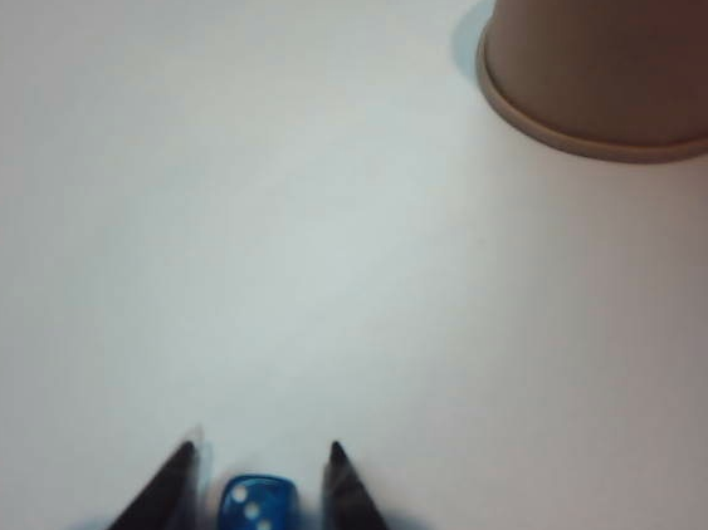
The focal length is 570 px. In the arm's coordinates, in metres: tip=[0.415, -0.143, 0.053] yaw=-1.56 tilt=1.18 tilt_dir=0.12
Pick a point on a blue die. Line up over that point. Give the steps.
Blue die: at (253, 509)
Where the gripper would land: (275, 480)
Offset right in the image ≈ -0.003 m
Offset up in the image ≈ -0.005 m
Image right, in the arm's axes = (cos(yaw), sin(yaw)) = (cos(-1.56), sin(-1.56)) = (0.011, -1.000)
Image up, in the arm's axes = (-sin(yaw), cos(yaw)) = (1.000, 0.011)
Move = offset right × image right + offset up × image up = -0.003 × (0.011, -1.000) + (-0.005) × (1.000, 0.011) = (-0.005, 0.003) m
Goal = tip + move = (0.415, -0.143) + (-0.005, 0.003) = (0.410, -0.140) m
Length of the move = √((-0.005)² + 0.003²) = 0.006 m
Already lined up (within 0.02 m)? 0.006 < 0.02, so yes
